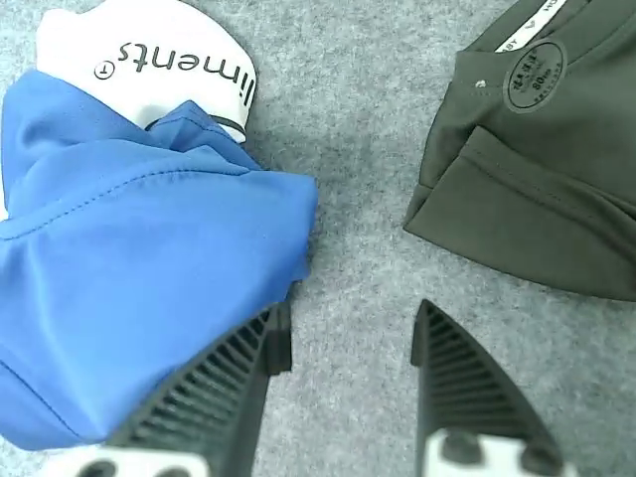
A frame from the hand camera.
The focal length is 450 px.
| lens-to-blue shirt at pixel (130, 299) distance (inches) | 6.2 |
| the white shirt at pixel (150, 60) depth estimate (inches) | 9.6 |
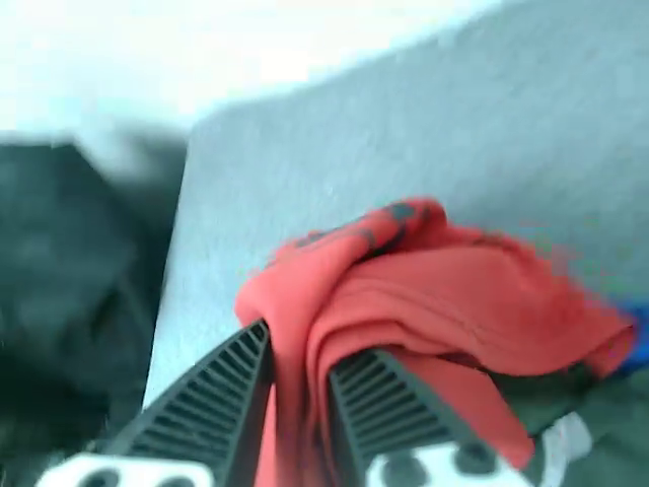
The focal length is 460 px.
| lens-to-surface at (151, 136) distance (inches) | 22.8 |
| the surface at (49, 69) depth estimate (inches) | 18.7 |
